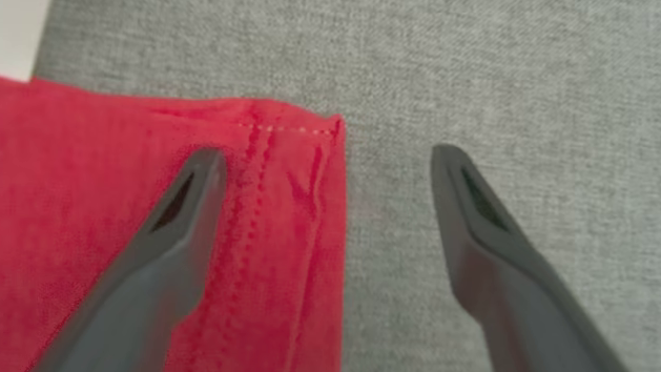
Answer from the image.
distance from camera to the point at (495,207), in mm?
90
depth of the point at (215,347)
[mm]
102
I'm checking: the point at (285,368) further than 250 mm from the camera? True or false?
false
Let me know whether the point at (403,19) is farther from the camera than 60 mm. True or false?
true
Camera-to-point at (542,105) range, in mm?
127
Measure the point at (313,82) to the point at (495,207), straight line. [mm]
45
How far into the scene is the point at (313,82), counting from the camera, in mm?
110
Measure how far the point at (403,19) and the point at (542,105) are from each other. [mm]
41
